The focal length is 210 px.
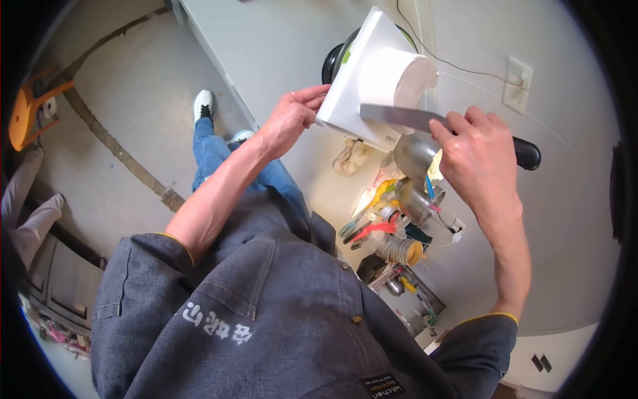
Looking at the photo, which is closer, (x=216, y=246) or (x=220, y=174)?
(x=220, y=174)

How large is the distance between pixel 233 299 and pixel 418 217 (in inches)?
35.08

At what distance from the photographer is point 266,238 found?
0.913ft

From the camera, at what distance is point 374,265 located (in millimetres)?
1290

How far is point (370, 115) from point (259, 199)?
0.942 feet

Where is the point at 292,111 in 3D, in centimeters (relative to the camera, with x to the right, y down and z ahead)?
(-3.2, -12.2, 28.4)

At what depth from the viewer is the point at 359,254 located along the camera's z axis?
128.7 centimetres

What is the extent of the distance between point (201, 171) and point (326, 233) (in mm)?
360

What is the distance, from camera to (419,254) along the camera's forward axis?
1.195 meters

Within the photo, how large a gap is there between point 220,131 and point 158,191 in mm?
602

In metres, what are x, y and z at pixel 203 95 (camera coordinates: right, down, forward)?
(-0.597, -0.531, 0.895)

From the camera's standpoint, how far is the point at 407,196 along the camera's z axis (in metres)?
0.920

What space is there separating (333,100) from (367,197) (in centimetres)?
56.8

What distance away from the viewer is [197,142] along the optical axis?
0.728 m

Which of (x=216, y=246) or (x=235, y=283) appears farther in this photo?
(x=216, y=246)

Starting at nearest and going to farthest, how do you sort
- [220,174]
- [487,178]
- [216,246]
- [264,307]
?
[487,178], [264,307], [220,174], [216,246]

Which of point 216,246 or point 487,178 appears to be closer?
point 487,178

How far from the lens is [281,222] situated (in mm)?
392

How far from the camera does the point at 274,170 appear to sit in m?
0.715

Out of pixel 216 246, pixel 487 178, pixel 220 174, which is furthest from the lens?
pixel 216 246

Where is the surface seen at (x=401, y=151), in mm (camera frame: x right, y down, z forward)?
(300, -146, 643)

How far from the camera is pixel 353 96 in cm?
34.3

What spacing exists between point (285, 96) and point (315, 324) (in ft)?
1.046
